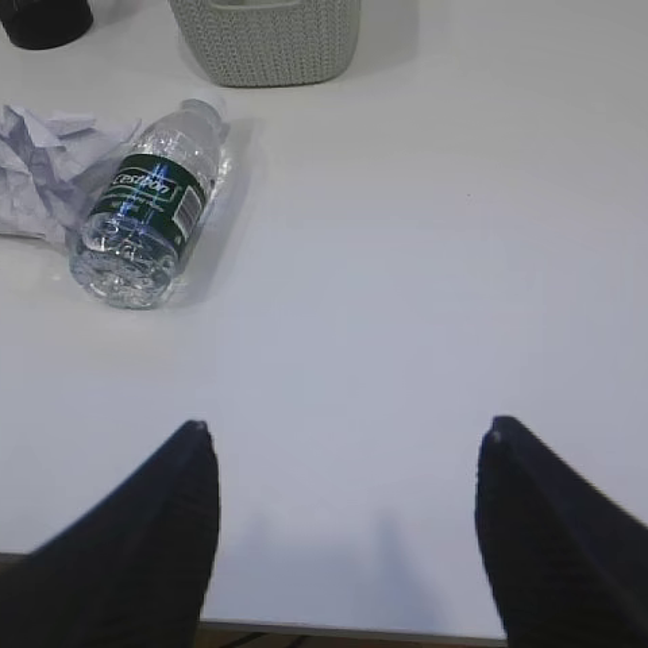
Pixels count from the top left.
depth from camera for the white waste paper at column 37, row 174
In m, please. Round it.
0.40 m
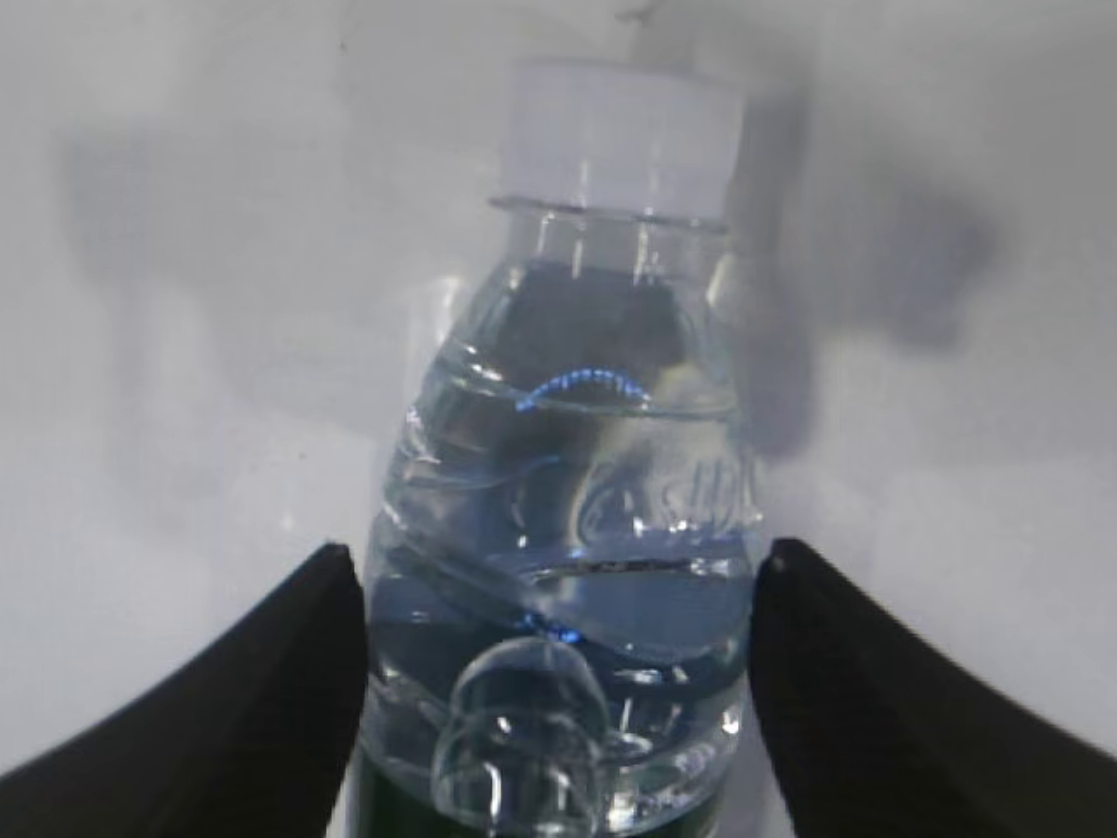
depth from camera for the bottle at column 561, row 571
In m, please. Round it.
0.12 m
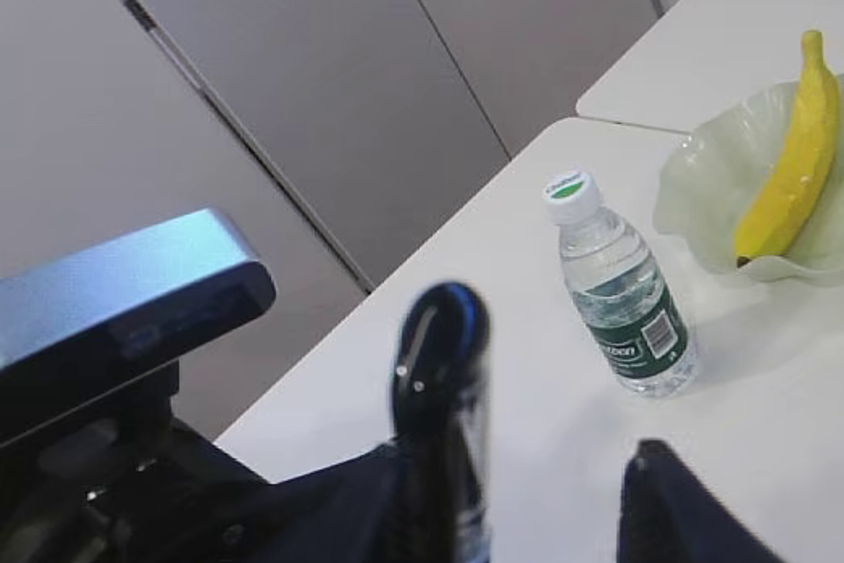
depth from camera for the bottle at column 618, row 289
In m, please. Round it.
0.50 m
